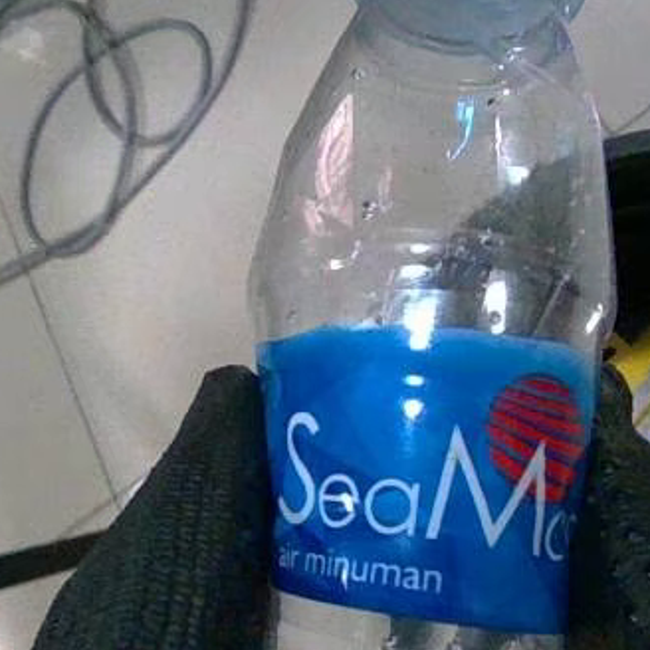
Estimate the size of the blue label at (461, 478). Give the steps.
Real size ≈ 2.9 cm
Opposite edges: (270, 453), (577, 493)
Size in the image = sqrt((577 - 270)^2 + (493 - 453)^2) = 310 px
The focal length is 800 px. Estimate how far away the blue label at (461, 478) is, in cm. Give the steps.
Distance = focal length * real size / size in the image = 800 * 2.9 / 310 = 7.5 cm
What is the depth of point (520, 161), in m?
0.085
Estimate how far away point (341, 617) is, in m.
0.072
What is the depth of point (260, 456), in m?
0.080
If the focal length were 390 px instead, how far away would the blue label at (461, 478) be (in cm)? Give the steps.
Distance = focal length * real size / size in the image = 390 * 2.9 / 310 = 3.6 cm
